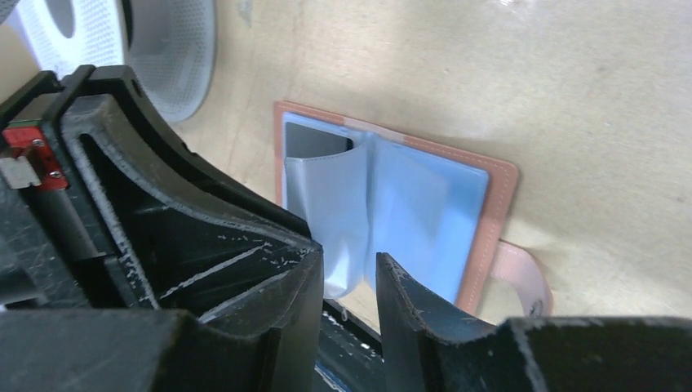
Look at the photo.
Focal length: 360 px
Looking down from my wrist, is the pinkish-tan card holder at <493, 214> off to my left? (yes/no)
No.
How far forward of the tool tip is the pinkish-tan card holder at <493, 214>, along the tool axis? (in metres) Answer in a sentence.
To be level with the pinkish-tan card holder at <493, 214>, the gripper must still advance 0.032 metres.
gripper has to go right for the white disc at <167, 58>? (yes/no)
No.
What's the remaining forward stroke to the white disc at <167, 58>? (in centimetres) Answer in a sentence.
In the pointing direction, the distance still to close between the jaws and the white disc at <167, 58> is 21.5 centimetres.
